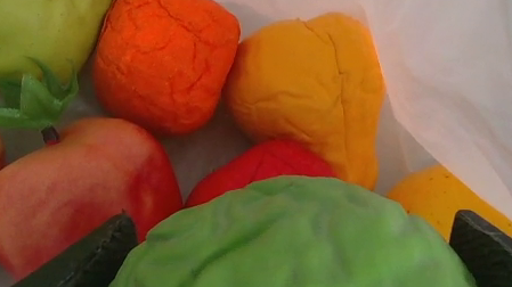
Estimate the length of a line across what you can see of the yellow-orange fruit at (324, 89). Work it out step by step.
Physical size ≈ 6.5 cm
Opposite edges: (238, 58), (380, 110)
Size in the image = √((380 - 238)² + (110 - 58)²) = 151 px
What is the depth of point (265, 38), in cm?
17.8
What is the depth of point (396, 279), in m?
0.080
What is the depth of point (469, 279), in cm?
8.1
